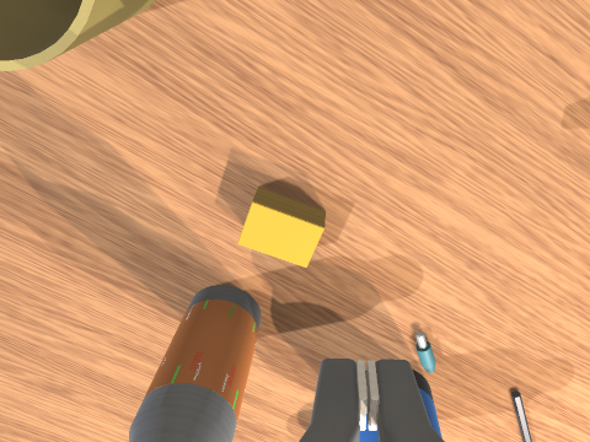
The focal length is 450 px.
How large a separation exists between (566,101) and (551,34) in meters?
0.034

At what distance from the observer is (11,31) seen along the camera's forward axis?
6.56 inches

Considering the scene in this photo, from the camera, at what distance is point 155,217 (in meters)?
0.265

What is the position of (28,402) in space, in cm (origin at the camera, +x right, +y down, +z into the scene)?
(-19.5, 13.4, 34.7)

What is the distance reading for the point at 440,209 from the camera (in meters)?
0.246

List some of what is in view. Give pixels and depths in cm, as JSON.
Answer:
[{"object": "block", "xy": [283, 227], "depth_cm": 23.7}, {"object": "plug", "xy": [425, 352], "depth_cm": 28.2}, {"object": "bottle", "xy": [202, 371], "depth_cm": 22.1}]

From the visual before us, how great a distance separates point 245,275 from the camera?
0.279 meters

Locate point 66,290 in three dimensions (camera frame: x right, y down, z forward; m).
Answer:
(-0.143, 0.044, 0.295)

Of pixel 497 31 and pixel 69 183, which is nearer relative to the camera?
pixel 497 31

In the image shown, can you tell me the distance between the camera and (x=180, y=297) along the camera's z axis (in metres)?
0.291

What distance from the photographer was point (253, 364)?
31.2cm

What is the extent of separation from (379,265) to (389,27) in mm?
133

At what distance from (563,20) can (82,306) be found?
317 millimetres

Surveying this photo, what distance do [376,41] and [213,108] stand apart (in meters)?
0.088

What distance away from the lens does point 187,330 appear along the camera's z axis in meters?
0.249

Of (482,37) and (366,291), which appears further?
(366,291)

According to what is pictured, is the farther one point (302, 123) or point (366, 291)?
point (366, 291)

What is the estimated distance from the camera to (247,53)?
0.219 metres
